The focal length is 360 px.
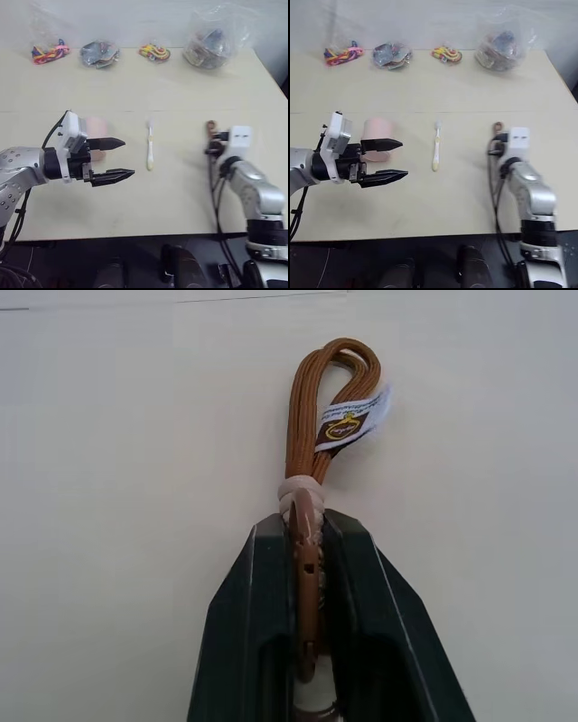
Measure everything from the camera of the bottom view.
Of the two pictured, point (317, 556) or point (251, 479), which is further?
point (251, 479)

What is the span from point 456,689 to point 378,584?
0.065ft

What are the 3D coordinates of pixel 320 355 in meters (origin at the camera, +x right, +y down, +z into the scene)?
(0.013, -0.050, 0.121)

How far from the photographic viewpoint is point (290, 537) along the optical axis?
0.083 m

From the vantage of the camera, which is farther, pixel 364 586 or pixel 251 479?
pixel 251 479

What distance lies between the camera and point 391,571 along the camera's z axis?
6.7cm

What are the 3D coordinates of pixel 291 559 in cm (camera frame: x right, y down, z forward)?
(0.1, 1.1, 7.1)

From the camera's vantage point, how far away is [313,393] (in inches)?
4.44

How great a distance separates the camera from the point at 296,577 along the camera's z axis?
0.251 feet

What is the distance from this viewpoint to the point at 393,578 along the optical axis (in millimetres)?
66

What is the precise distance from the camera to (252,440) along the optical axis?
126 millimetres

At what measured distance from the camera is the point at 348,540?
7.1cm

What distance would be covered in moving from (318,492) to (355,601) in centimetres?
3.7

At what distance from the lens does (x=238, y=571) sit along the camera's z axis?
0.218 feet

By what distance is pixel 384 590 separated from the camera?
64 mm

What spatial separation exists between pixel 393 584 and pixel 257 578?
0.025 meters

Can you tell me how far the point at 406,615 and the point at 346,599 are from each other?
0.010 metres

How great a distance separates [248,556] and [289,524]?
20 mm

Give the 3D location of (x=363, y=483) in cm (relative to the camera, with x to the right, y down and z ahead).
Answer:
(2.6, -0.6, 11.8)
